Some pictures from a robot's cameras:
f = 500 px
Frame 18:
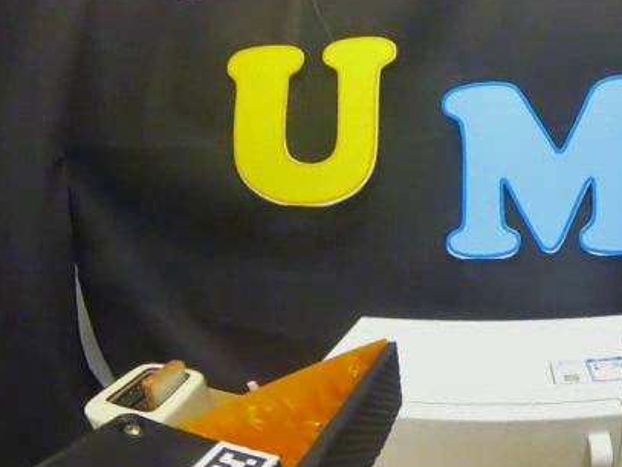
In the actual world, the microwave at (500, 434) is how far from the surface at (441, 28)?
It comes to 66 cm.
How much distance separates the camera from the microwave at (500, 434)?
Looks like 44 cm.
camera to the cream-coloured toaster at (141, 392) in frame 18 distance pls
Maybe 68 cm.
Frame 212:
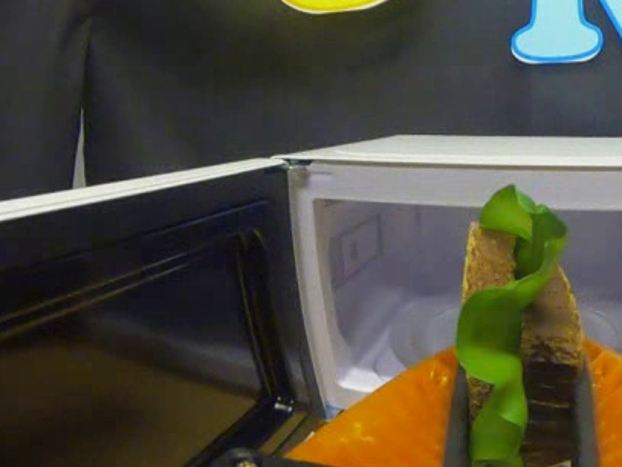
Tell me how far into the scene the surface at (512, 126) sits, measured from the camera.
It's roughly 55 cm from the lens.
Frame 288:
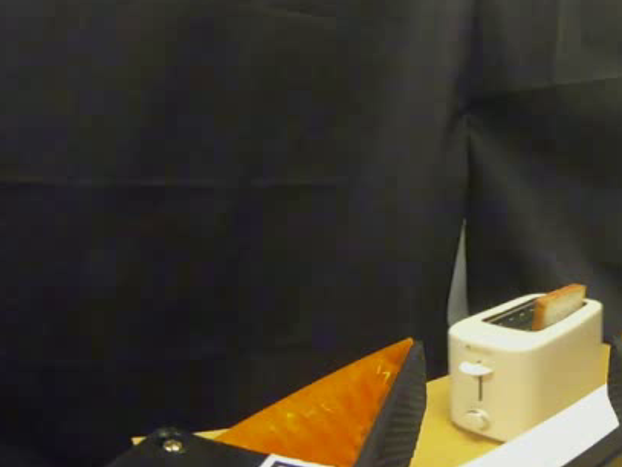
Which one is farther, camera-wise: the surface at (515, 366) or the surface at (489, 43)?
Looks like the surface at (489, 43).
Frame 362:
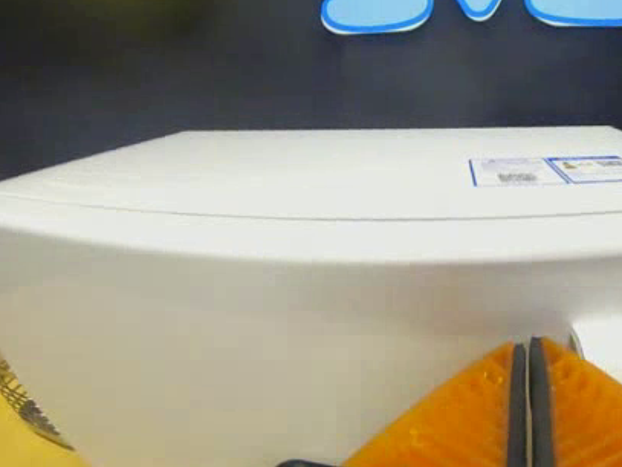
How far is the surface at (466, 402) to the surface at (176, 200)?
roughly 15 cm
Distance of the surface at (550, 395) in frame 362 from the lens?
Maybe 11 cm.
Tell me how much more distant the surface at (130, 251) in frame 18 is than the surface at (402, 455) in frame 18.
Close to 52 cm.
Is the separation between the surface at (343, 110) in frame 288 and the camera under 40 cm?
No.
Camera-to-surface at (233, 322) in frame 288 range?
Roughly 93 cm.
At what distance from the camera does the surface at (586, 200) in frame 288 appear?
About 78 cm from the camera.
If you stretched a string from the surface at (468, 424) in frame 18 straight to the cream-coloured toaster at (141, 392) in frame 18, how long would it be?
Estimated: 47 cm.
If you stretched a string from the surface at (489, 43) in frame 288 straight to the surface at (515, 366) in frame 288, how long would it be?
Approximately 83 cm.
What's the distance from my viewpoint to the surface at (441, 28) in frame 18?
Its depth is about 71 cm.
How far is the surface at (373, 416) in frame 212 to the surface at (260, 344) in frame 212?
approx 23 cm
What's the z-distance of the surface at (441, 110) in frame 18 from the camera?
Its depth is about 72 cm.
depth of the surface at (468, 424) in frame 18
45 cm, roughly.
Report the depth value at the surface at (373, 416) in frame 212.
Looks like 11 cm.
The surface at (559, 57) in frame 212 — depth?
Approximately 49 cm.
